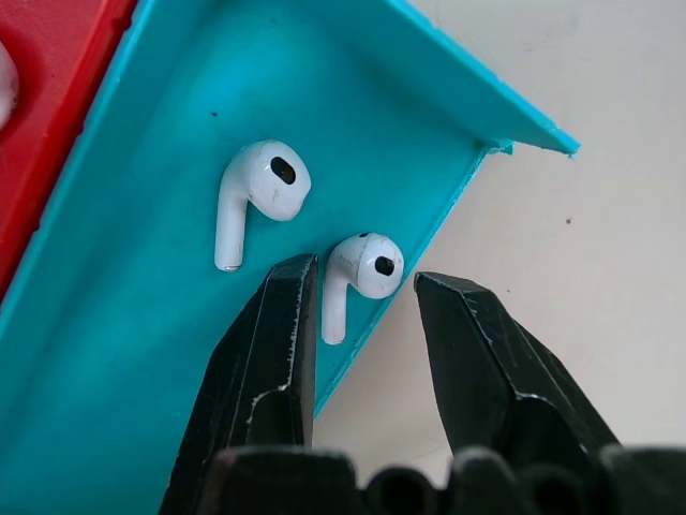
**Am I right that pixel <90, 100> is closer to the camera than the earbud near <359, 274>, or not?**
yes

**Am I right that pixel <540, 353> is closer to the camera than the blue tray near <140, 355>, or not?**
yes

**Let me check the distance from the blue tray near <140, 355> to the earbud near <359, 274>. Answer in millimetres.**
about 60 millimetres

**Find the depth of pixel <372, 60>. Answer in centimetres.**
about 9.1 centimetres

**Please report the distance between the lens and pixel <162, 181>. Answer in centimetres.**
about 9.4 centimetres

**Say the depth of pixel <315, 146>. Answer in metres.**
about 0.098 metres

